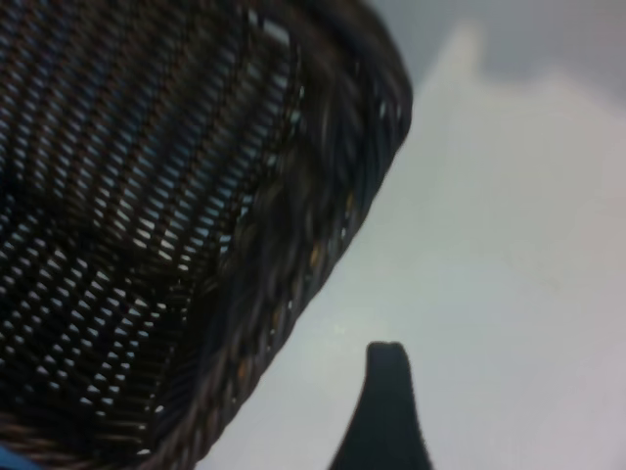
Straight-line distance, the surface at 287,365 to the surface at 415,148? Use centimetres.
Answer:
Approximately 15 cm
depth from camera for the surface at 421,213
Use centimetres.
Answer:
Approximately 28 cm
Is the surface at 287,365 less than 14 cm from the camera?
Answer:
No
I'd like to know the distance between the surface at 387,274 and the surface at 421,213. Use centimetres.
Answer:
Approximately 4 cm
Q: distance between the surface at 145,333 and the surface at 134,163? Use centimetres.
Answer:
Approximately 10 cm
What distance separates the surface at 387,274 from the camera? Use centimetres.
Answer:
Approximately 28 cm
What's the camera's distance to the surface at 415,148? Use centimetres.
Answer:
Approximately 27 cm
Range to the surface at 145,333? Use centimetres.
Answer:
Approximately 30 cm
